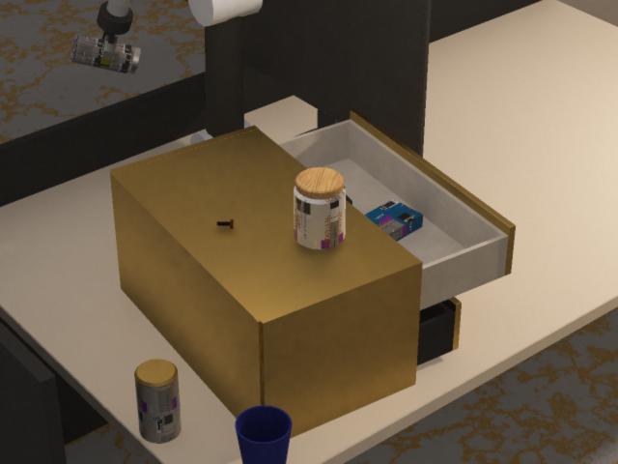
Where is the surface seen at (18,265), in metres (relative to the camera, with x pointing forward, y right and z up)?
(2.554, -0.535, -0.061)

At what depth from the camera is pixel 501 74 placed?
3182 mm

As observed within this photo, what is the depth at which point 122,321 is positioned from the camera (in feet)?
7.918

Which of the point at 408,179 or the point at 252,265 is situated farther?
the point at 408,179

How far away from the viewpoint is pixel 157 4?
5.084 metres

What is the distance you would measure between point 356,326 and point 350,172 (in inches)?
20.29

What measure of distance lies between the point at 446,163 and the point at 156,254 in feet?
2.632

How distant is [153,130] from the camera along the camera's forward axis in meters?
2.881

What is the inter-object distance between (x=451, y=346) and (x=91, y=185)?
87.1 cm

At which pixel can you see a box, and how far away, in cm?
[396,218], 239.3 cm

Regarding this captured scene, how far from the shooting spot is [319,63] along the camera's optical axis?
2.737 meters

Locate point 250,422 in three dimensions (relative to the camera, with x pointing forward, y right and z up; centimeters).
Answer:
(207.8, -8.8, -28.6)

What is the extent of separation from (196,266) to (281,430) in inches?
11.33

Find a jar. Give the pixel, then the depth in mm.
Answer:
(319, 209), 2114 mm

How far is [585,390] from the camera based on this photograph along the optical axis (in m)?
3.285

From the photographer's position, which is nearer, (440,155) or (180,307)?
(180,307)

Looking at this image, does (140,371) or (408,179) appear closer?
(140,371)

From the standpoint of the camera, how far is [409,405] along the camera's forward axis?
2230mm

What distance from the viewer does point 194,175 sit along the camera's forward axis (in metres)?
2.349
